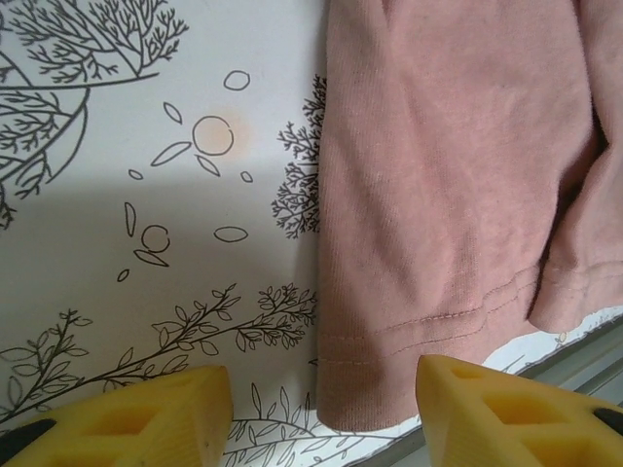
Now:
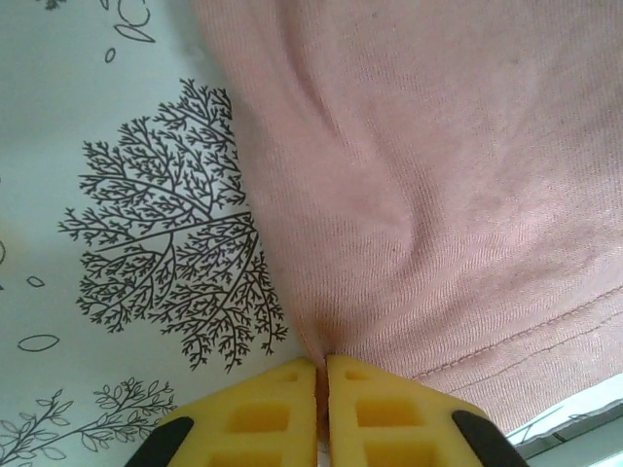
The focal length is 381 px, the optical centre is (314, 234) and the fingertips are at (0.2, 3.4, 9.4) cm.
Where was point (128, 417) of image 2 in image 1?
[277, 321]
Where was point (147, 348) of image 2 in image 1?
[308, 259]
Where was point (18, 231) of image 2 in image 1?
[248, 128]
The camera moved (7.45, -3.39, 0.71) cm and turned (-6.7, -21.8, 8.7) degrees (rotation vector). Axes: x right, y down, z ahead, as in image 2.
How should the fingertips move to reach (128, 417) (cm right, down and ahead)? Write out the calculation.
In image 1: (277, 321)
Lens distortion: small
With the camera's turn undone = (277, 321) rotated by (6.7, 21.8, -8.7) degrees = (435, 271)
Parallax in x = 435 - 128 = 307 px
Pixels from centre = 435 - 314 = 121 px
Depth = (focal length * move right - pixels from centre * move ahead) / parallax = (381 * 7.45 - 121 * 0.71) / 307 = (2838.45 - 85.91) / 307 = 2752.54 / 307 = 9.0 cm
Right of the camera: about -4.5 cm
Down from the camera: about 4.4 cm
Offset = (right, down, depth) - fingertips = (-4.5, 4.4, 9.0) - (0.2, 3.4, 9.4) = (-4.7, 1.0, -0.4) cm
Would closing now pinch that exact spot? maybe
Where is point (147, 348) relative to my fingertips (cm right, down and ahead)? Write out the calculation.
In image 1: (308, 259)
Lens distortion: small
With the camera's turn undone = (308, 259) rotated by (6.7, 21.8, -8.7) degrees = (460, 203)
Parallax in x = 460 - 147 = 313 px
Pixels from centre = 460 - 314 = 146 px
Depth = (focal length * move right - pixels from centre * move ahead) / parallax = (381 * 7.45 - 146 * 0.71) / 313 = (2838.45 - 103.66) / 313 = 2734.79 / 313 = 8.7 cm
Right of the camera = (x - centre x) * depth / focal length = (147 - 314) * 8.7 / 381 = -3.8 cm
Down from the camera = (y - centre y) * depth / focal length = (348 - 234) * 8.7 / 381 = 2.6 cm
Offset = (right, down, depth) - fingertips = (-3.8, 2.6, 8.7) - (0.2, 3.4, 9.4) = (-4.0, -0.8, -0.7) cm
Would closing now pinch that exact spot? maybe
